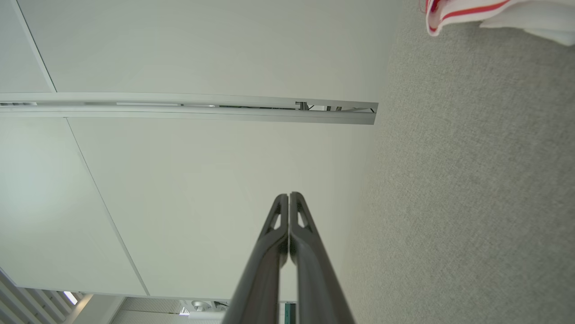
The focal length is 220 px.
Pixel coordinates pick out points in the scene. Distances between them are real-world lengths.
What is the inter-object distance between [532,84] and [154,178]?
91.4 centimetres

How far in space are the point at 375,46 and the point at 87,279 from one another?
153.1 centimetres

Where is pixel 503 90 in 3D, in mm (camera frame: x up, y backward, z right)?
(57, -137, 140)

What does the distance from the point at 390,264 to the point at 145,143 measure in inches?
31.26

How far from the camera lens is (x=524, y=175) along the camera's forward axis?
12.2 centimetres

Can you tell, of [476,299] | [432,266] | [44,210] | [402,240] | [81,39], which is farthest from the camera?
[44,210]

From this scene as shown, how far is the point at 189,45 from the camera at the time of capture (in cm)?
61.5

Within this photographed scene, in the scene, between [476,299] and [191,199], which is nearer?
[476,299]

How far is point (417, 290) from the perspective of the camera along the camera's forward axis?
212 mm

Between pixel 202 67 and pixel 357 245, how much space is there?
62.8cm

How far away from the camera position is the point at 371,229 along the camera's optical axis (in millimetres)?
336

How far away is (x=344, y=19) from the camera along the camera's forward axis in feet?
1.87

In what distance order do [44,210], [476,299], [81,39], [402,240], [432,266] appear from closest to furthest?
[476,299], [432,266], [402,240], [81,39], [44,210]

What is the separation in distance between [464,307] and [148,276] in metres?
1.20

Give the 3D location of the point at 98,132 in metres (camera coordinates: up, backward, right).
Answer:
(0.155, -0.725, -0.629)

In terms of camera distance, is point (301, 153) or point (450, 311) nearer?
point (450, 311)

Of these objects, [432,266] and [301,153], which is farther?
[301,153]

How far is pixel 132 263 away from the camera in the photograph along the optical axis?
0.98 m

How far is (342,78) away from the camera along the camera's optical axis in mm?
635

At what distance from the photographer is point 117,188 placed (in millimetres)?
812

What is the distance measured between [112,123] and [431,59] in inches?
34.29

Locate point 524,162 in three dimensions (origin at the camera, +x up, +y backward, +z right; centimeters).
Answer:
(1.0, -12.3, 13.8)

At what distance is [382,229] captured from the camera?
0.964 feet
